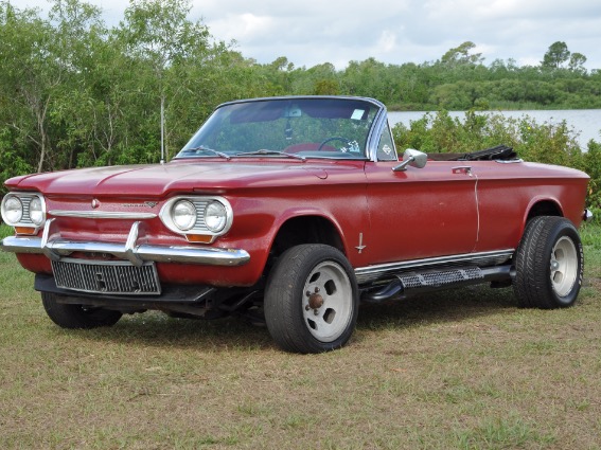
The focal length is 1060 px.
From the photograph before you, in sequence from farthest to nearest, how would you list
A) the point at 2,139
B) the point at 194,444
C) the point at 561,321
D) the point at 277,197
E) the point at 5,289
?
1. the point at 2,139
2. the point at 5,289
3. the point at 561,321
4. the point at 277,197
5. the point at 194,444

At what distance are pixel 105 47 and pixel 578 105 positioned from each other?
55.1 ft

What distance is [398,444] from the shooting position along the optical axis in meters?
4.53

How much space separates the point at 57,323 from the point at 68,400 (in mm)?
2072

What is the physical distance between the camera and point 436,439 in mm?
4566

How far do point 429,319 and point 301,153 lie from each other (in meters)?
1.67

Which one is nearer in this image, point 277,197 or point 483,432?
point 483,432

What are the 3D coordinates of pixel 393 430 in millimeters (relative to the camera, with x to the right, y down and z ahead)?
(415, 914, 4728)

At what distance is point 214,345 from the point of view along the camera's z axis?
6.71 m

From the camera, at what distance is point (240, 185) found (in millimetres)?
5977

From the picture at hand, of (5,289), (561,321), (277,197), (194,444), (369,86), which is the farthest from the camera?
(369,86)

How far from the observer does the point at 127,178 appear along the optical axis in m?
6.39

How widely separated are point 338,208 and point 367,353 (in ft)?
3.04

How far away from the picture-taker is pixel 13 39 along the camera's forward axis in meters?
15.8

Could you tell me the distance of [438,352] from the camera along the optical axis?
21.1ft

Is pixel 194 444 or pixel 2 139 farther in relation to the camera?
pixel 2 139

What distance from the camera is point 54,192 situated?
6534mm

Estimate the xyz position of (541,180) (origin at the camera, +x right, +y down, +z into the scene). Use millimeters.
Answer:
(1926, -356, 8530)

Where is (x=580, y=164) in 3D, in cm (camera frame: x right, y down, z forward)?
(432, -93, 1646)

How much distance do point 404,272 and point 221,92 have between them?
33.7 ft

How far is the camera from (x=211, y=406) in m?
5.13

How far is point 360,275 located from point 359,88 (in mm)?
23075
